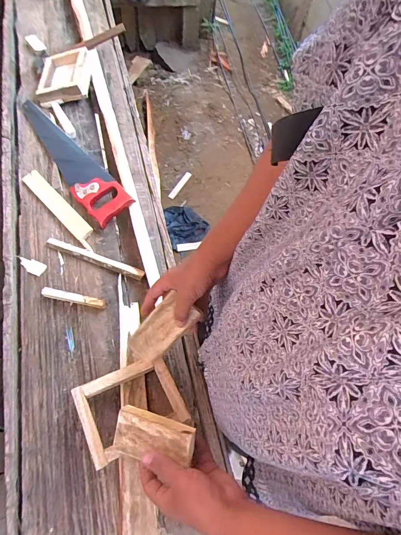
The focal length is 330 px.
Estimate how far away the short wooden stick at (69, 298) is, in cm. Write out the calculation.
Edges: (41, 291), (106, 305)
Real span: about 12.7 cm
Apparent span = sqrt((106 - 41)^2 + (305 - 291)^2) = 66 px
Distance = focal length * real span / apparent span = 330 * 12.7 / 66 = 63.5 cm
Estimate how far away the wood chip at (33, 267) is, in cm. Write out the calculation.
Edges: (19, 257), (46, 268)
Real span: about 6.1 cm
Apparent span = sqrt((46 - 19)^2 + (268 - 257)^2) = 29 px
Distance = focal length * real span / apparent span = 330 * 6.1 / 29 = 69.4 cm
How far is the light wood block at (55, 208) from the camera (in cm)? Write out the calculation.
Edges: (27, 173), (87, 237)
Real span: about 19.3 cm
Apparent span = sqrt((87 - 27)^2 + (237 - 173)^2) = 88 px
Distance = focal length * real span / apparent span = 330 * 19.3 / 88 = 72.4 cm
